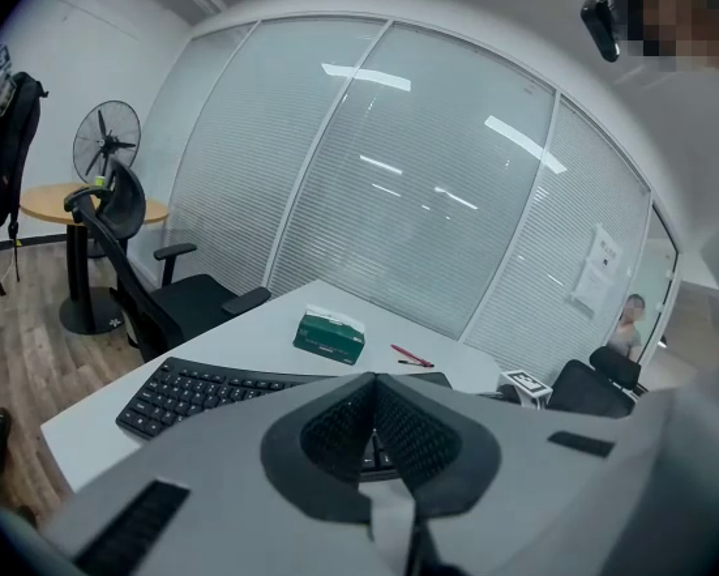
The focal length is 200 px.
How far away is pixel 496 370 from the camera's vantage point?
2.483 feet

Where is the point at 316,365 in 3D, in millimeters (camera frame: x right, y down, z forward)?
(-100, 178, 436)

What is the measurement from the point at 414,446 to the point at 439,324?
3.108 feet

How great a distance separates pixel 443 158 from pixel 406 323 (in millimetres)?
794

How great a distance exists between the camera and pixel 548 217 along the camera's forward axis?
71.3 cm

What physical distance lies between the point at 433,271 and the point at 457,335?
36.1 centimetres

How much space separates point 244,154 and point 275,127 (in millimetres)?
242

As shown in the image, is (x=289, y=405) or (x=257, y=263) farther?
(x=257, y=263)

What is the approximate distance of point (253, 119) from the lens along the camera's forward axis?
861 mm

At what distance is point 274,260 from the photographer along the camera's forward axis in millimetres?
1024

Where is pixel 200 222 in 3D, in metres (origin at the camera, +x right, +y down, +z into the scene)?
(-1.051, -0.415, 1.068)

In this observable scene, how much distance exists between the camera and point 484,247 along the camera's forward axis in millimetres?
816

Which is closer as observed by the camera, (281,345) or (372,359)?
(281,345)

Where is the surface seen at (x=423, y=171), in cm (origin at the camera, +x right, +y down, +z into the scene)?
(29.0, -53.5, 79.3)

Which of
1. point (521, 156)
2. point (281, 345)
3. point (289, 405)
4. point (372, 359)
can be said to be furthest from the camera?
point (521, 156)

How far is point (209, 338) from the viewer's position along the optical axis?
1.177 feet

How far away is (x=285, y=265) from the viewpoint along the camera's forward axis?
1021 millimetres

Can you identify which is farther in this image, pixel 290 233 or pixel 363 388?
pixel 290 233

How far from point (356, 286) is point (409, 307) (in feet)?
0.909

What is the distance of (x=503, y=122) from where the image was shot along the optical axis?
649 millimetres

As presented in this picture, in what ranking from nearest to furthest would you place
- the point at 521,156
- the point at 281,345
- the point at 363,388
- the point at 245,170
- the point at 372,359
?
1. the point at 363,388
2. the point at 281,345
3. the point at 372,359
4. the point at 521,156
5. the point at 245,170

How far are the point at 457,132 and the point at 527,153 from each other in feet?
1.272

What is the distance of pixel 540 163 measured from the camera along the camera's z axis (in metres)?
0.656
